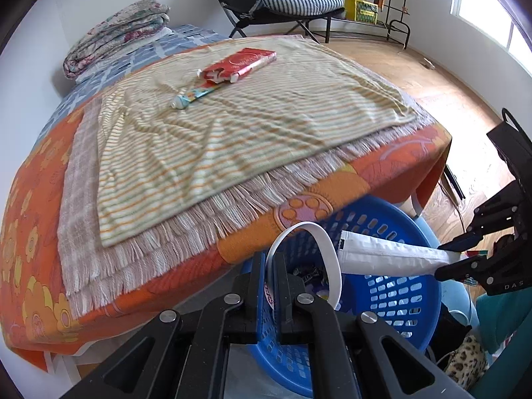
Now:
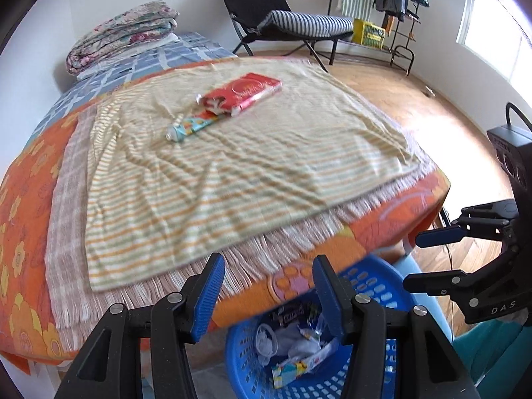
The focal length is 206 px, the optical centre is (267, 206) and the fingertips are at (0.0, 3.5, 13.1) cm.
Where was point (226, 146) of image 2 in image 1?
[228, 106]
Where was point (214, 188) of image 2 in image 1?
[218, 138]
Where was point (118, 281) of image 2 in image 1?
[129, 231]
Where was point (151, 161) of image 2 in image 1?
[159, 127]
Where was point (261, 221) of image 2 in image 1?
[264, 160]
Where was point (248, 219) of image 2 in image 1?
[252, 160]
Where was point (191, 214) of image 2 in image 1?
[198, 160]
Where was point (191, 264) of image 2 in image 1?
[198, 203]
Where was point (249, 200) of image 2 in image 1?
[252, 145]
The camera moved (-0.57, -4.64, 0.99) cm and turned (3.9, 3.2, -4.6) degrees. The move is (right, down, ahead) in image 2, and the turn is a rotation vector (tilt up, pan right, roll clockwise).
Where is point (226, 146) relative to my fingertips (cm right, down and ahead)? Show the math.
Match in image 1: (228, 106)
Lens distortion: too large to triangulate
Depth by eye ≈ 24.8 cm
Right of the camera ≈ -5.1 cm
Down from the camera ≈ -7.5 cm
Offset = (right, down, depth) − fingertips = (-5.1, -7.5, 24.8) − (0.0, 3.5, 13.1) = (-5.1, -11.0, 11.7) cm
Between the fingers? no
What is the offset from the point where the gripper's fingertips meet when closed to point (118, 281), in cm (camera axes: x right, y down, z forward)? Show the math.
Match in image 1: (129, 231)
Lens distortion: too large to triangulate
Depth by eye ≈ 14.8 cm
Right of the camera ≈ -14.0 cm
Down from the camera ≈ 7.1 cm
Offset = (right, down, depth) − fingertips = (-14.0, 7.1, 14.8) − (0.0, 3.5, 13.1) = (-14.0, 3.6, 1.7) cm
Between the fingers? no
